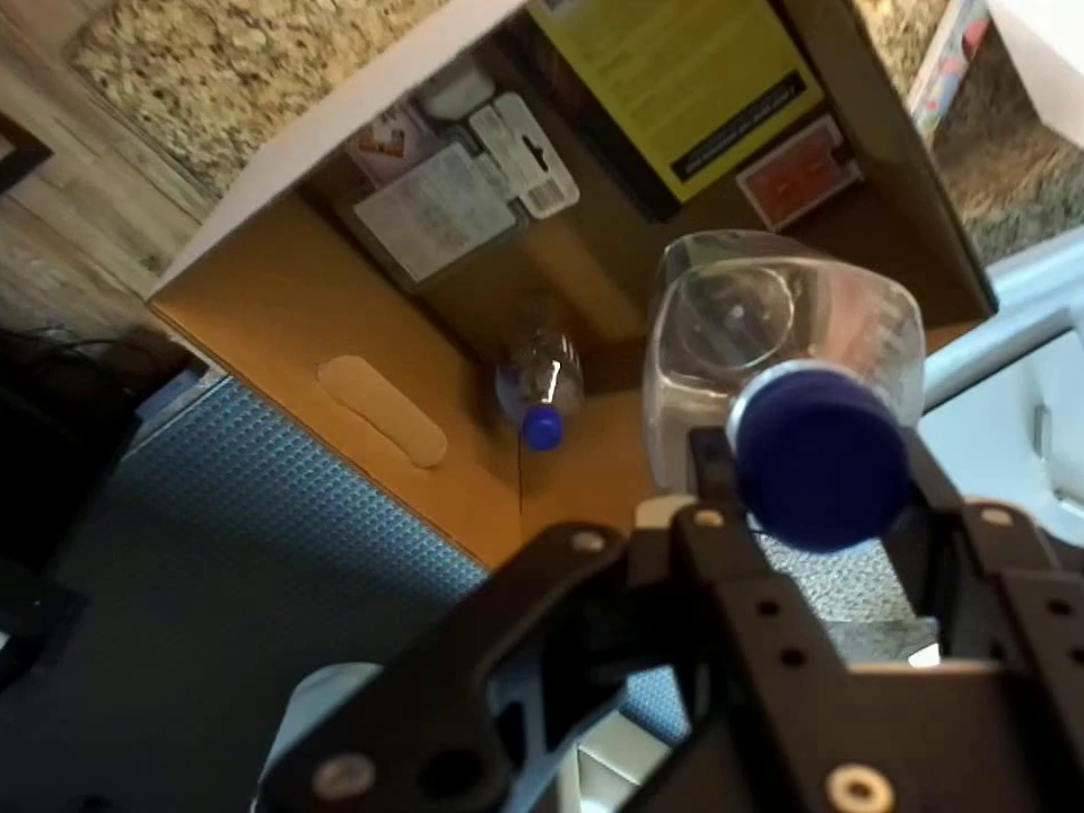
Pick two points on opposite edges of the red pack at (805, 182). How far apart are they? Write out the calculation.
Physical size ≈ 6.5 cm
Endpoints: (780, 143), (821, 205)
Size in pixels = sqrt((821 - 780)^2 + (205 - 143)^2) = 74 px
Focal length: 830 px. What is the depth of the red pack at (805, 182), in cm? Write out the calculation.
Distance = focal length * physical size / size in pixels = 830 * 6.5 / 74 = 72.9 cm
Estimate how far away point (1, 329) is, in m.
1.650
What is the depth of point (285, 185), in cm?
41.3
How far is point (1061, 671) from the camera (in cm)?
8.8
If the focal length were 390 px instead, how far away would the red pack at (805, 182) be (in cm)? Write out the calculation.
Distance = focal length * physical size / size in pixels = 390 * 6.5 / 74 = 34.3 cm
